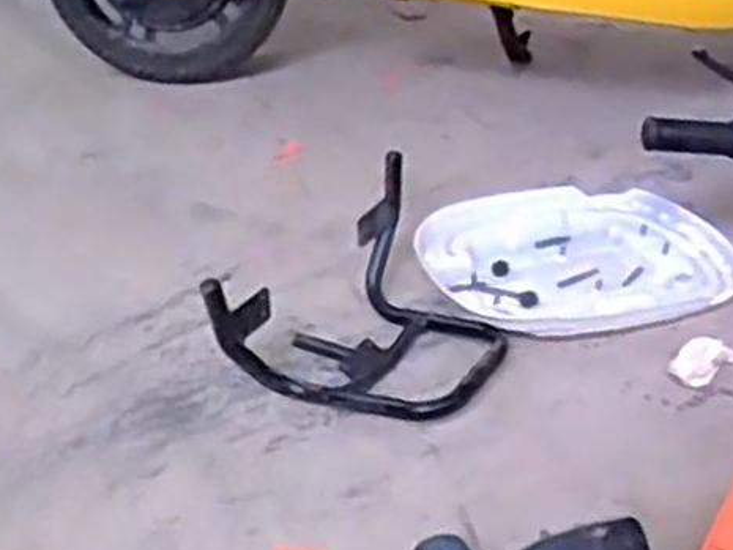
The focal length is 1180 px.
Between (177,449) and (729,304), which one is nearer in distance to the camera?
(177,449)

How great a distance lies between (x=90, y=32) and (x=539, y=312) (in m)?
0.897

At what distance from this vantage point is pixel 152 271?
1325mm

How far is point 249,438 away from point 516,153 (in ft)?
2.319

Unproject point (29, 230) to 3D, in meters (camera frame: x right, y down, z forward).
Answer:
(-0.382, -0.050, 1.373)

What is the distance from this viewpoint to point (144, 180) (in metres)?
1.496

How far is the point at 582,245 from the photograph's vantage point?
1.370 m

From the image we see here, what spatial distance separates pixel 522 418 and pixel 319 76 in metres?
0.791

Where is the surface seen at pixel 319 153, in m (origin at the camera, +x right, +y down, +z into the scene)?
(-0.062, -0.161, 1.582)

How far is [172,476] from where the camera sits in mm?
1042

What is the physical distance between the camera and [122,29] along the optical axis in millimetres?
1751

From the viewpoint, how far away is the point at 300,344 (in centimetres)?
119.2

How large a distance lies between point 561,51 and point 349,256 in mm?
766

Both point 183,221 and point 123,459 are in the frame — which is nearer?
point 123,459

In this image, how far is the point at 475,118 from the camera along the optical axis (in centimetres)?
169.1

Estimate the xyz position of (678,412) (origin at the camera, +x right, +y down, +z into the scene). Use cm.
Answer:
(30.2, 13.3, 113.0)

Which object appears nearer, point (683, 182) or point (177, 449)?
point (177, 449)

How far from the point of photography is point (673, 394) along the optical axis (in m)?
1.150

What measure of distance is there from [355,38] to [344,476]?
3.776 ft

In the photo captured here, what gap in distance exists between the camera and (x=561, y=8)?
1.575 m

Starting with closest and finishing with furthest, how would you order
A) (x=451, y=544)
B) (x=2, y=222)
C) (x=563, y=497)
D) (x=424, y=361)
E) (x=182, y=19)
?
(x=451, y=544), (x=563, y=497), (x=424, y=361), (x=2, y=222), (x=182, y=19)

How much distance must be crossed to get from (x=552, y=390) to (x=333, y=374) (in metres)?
0.215

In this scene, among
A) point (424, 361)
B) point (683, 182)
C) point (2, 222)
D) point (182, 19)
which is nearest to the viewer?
point (424, 361)
